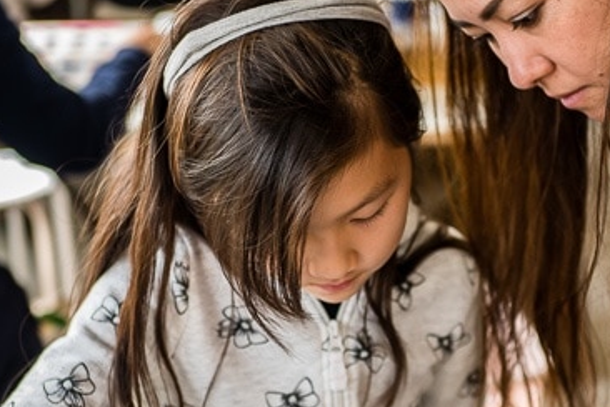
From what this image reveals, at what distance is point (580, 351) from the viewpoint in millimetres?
1537

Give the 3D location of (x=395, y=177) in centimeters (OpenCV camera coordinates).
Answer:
(9, -3, 124)

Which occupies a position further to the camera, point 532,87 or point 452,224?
point 452,224

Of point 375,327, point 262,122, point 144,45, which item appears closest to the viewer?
point 262,122

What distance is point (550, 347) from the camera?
152 cm

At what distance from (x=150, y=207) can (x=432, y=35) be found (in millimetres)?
439

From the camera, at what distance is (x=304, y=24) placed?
1221 millimetres

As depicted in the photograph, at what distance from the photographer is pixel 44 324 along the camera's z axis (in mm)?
3016

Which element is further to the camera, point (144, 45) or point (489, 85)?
point (144, 45)

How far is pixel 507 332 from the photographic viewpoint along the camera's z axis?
150cm

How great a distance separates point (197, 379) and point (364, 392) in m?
0.19

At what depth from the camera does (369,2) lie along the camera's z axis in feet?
4.20

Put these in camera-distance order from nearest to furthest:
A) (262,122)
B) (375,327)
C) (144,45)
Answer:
(262,122), (375,327), (144,45)

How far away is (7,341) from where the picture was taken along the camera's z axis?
78.3 inches

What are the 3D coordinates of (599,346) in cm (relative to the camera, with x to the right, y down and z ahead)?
(42, 20, 173)

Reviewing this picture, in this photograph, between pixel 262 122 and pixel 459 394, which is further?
pixel 459 394

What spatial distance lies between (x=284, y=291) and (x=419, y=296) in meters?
0.26

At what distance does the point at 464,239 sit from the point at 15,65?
2.54ft

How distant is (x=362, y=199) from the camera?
3.95 feet

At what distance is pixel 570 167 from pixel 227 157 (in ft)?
1.57

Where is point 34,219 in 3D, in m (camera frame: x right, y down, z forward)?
(-0.70, 0.04, 3.20)

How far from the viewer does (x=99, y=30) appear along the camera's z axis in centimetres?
307

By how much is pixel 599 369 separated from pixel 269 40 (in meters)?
0.82
